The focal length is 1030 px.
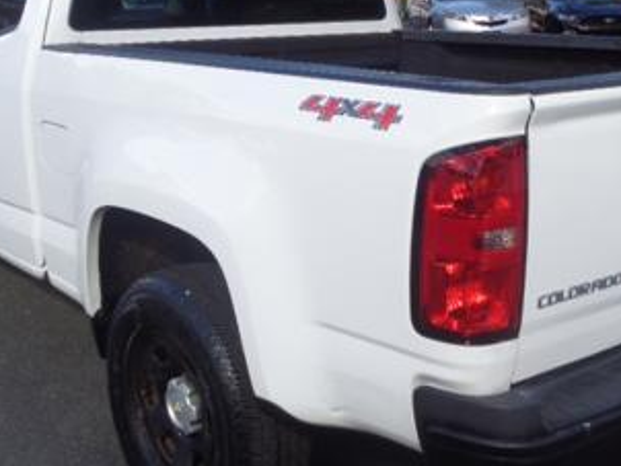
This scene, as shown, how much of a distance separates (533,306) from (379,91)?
0.60 meters

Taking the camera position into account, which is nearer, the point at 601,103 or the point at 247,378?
the point at 601,103

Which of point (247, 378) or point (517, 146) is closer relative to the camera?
point (517, 146)

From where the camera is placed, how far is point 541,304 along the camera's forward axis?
231 cm

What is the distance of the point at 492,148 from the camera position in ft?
7.06

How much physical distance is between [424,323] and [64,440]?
2.04m

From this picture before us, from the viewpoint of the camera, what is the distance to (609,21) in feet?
61.4

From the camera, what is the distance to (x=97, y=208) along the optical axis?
3.25 m

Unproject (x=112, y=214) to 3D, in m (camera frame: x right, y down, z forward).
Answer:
(-0.64, -0.06, 3.35)

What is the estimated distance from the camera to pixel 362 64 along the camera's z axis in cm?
472

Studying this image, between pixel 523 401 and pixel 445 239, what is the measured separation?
0.41 m

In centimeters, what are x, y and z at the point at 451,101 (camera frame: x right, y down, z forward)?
(30, -28, 218)

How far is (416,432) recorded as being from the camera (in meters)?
2.36

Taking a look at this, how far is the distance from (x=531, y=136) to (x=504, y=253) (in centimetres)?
26

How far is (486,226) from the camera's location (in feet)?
7.18

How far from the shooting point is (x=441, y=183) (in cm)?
217

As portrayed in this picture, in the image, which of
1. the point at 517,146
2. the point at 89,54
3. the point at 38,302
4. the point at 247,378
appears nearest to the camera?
the point at 517,146

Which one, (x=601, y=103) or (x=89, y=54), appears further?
(x=89, y=54)

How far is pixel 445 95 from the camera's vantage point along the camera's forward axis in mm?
2190

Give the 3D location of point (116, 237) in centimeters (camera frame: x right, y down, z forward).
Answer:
(-64, 1, 343)

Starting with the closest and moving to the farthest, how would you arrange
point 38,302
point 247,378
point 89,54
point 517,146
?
point 517,146 → point 247,378 → point 89,54 → point 38,302

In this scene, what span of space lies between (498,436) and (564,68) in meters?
2.31
